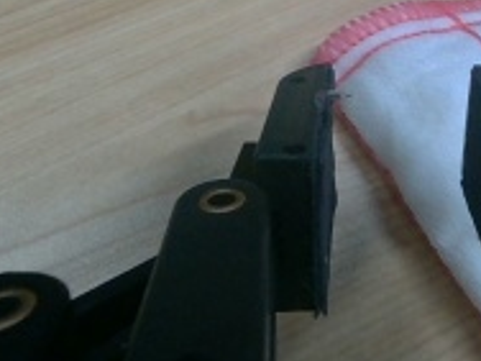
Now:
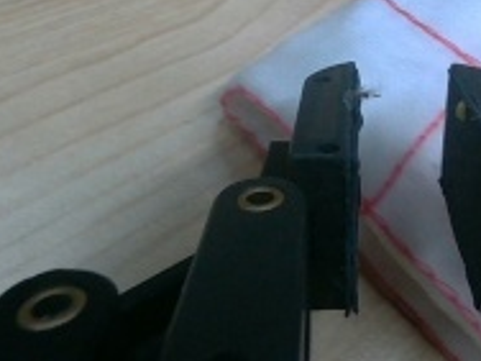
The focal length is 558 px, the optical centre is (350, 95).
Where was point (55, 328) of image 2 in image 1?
on the gripper
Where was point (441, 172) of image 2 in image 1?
on the gripper
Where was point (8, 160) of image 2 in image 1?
out of view
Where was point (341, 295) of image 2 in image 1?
on the gripper
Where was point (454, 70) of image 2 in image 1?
on the gripper
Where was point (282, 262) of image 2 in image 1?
on the gripper
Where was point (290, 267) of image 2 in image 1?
on the gripper
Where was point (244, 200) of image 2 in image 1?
on the gripper
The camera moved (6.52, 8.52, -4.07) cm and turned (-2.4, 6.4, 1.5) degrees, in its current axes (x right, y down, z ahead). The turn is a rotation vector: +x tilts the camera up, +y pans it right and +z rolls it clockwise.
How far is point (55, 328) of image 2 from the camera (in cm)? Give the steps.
In image 1: it moves with the camera, so can't triangulate
Depth ≈ 5.6 cm
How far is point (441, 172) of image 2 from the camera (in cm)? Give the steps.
In image 1: it moves with the camera, so can't triangulate
Depth ≈ 10.4 cm
